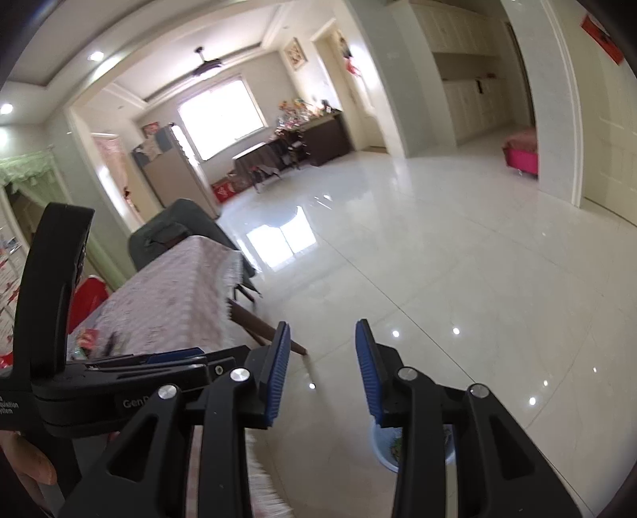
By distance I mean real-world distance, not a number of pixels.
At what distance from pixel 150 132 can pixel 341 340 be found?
4.070 metres

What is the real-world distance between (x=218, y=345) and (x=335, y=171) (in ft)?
10.215

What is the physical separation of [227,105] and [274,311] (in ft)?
14.788

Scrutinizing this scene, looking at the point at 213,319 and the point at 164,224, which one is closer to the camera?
the point at 213,319

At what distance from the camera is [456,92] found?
210.0cm

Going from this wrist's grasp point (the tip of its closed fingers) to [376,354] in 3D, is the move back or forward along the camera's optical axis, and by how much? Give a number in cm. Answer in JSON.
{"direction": "back", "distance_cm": 3.8}

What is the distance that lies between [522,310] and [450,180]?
1.460m

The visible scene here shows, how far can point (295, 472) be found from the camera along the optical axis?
0.644 m

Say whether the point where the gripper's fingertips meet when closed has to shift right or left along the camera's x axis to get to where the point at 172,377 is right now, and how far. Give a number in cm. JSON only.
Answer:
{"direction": "left", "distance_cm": 6.6}

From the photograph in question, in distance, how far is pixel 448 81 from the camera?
6.582 ft

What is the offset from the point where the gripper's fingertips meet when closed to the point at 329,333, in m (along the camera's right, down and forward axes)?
(0.042, 0.277, 0.994)

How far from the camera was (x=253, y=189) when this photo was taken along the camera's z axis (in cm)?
422.6

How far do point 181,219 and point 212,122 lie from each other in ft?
13.318

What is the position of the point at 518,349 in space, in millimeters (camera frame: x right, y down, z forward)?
(750, 313, 663)

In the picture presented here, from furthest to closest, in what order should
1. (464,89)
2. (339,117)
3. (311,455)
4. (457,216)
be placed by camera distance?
(339,117) > (464,89) > (457,216) > (311,455)

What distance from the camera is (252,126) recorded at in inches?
166.55

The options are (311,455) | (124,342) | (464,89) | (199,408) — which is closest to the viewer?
(199,408)

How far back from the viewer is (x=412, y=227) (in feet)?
5.028

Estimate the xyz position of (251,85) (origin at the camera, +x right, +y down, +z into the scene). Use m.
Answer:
(-1.394, -3.646, 3.791)

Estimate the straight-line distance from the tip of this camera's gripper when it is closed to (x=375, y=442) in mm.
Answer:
524

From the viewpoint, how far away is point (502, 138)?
2.265m

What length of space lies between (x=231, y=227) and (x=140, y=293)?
103.44 inches

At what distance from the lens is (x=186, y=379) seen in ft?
0.293

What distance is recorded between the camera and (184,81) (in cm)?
293.9

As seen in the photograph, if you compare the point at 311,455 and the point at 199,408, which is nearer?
the point at 199,408

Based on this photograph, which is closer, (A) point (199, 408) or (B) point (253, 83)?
(A) point (199, 408)

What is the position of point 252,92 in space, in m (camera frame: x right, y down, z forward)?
(-1.368, -3.505, 3.870)
